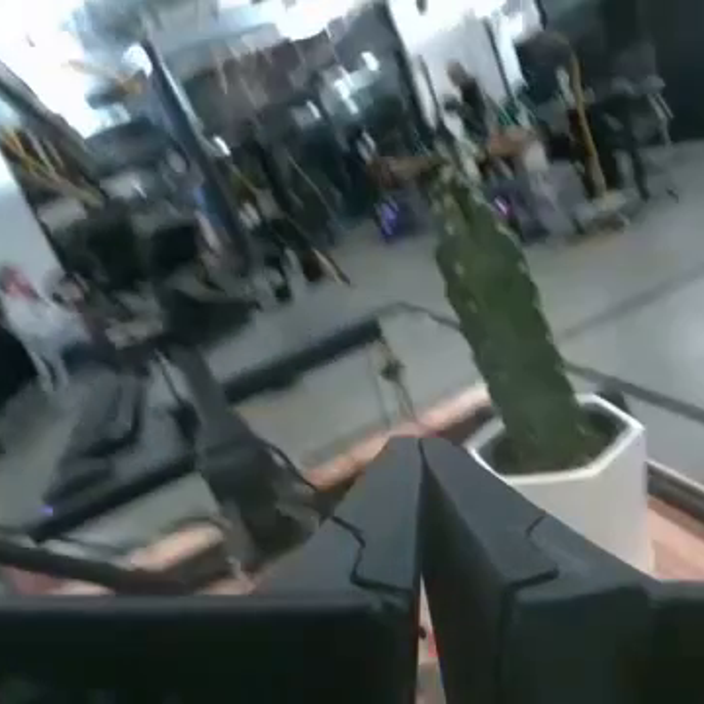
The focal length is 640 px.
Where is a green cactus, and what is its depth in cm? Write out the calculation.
Position in the image: (509, 343)
Endpoints: (457, 320), (537, 287)
Size in pixels = √((537 − 457)² + (320 − 287)²) = 87 px
Physical size ≈ 6.6 cm
Distance = focal length × physical size ÷ size in pixels = 640 × 6.6 ÷ 87 = 48.6 cm
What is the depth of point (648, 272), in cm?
362.7
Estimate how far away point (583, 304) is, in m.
3.570
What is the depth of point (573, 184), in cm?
505.5
